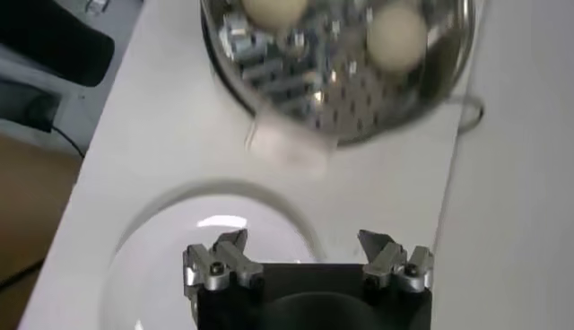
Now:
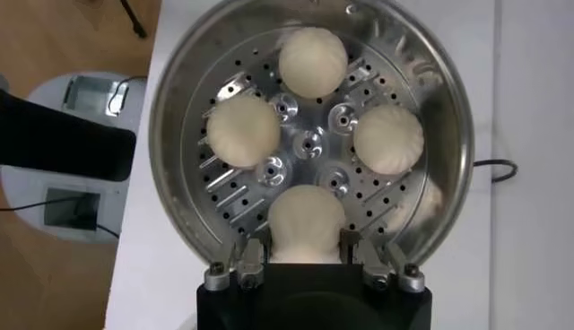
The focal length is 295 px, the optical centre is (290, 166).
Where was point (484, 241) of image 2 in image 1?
[442, 180]
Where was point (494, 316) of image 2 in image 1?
[436, 243]
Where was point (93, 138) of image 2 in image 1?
[69, 28]
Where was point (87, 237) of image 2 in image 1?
[37, 137]
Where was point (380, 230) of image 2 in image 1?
[374, 116]
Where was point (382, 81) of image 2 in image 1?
out of view
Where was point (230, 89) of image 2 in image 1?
out of view
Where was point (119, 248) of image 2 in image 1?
[104, 111]
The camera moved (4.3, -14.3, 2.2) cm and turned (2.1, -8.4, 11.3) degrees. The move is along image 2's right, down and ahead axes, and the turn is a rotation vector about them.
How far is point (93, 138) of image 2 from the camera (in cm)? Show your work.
Match in image 1: (69, 28)
Lens distortion: small
With the camera's turn undone = (69, 28) rotated by (-2.1, 8.4, -11.3) degrees = (114, 90)
Disparity in y = 90 - 138 = -48 px
Pixels from centre = 90 - 166 = -76 px
Depth = (focal length * move down - pixels from centre * move ahead) / disparity = (295 * (-14.3) - (-76) * 2.2) / (-48) = (-4218.5 - (-167.2)) / (-48) = -4051.3 / (-48) = 84.4 cm
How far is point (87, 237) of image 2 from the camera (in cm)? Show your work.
Match in image 1: (37, 137)
Lens distortion: small
With the camera's turn undone = (37, 137) rotated by (-2.1, 8.4, -11.3) degrees = (104, 191)
Disparity in y = 191 - 237 = -46 px
Pixels from centre = 191 - 166 = 25 px
Depth = (focal length * move down - pixels from centre * move ahead) / disparity = (295 * (-14.3) - 25 * 2.2) / (-46) = (-4218.5 - 55) / (-46) = -4273.5 / (-46) = 92.9 cm
